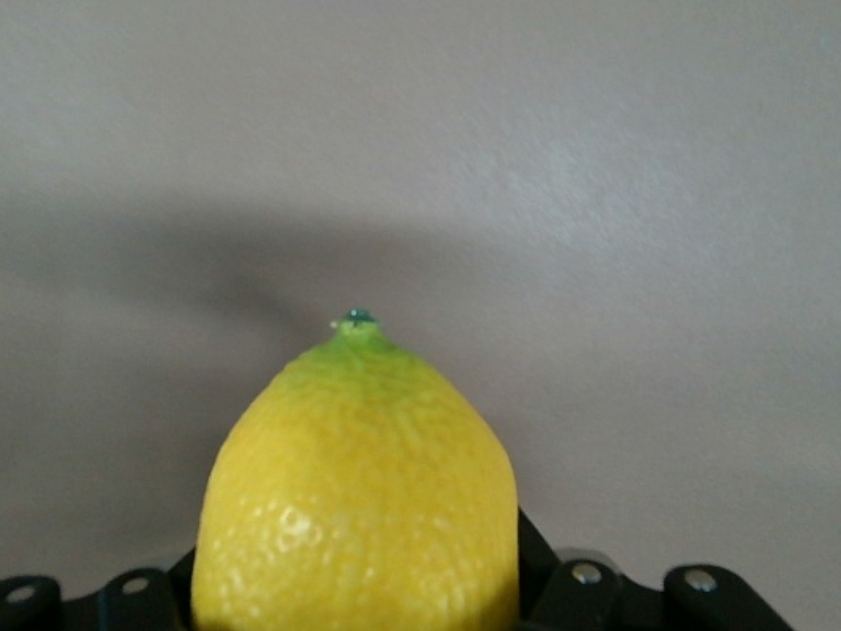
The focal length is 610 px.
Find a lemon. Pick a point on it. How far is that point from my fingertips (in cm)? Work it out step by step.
Where the fingertips would meet: pixel (382, 507), depth ≈ 16.4 cm
Lemon: pixel (358, 536), depth ≈ 9.4 cm
Ahead = object depth − fingertip depth = 9.4 − 16.4 = -7.0 cm
Right of the fingertips ≈ 0.1 cm
Down from the fingertips ≈ -2.1 cm
Straight-line distance = √(ahead² + right² + down²) = √((-7.0)² + 0.1² + (-2.1)²) = 7.3 cm
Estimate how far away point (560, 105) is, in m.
0.214
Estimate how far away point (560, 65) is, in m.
0.213
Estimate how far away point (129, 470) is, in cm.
23.0
